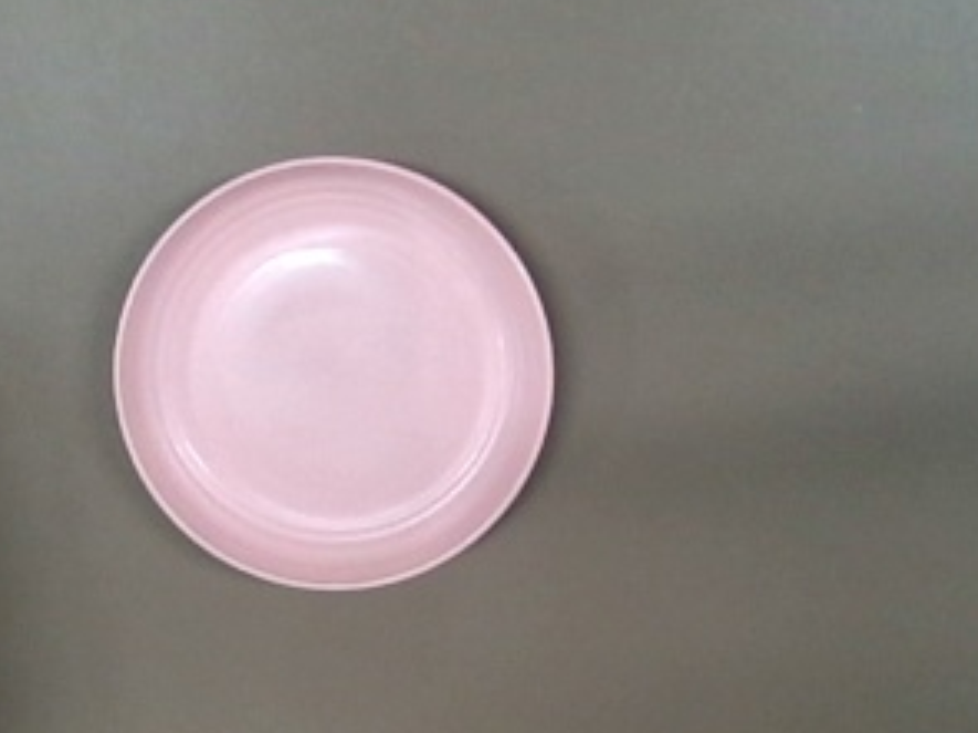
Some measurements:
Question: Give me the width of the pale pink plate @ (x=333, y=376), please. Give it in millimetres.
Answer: 202 millimetres.

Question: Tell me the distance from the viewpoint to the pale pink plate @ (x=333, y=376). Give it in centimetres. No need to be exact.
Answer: 60 centimetres.

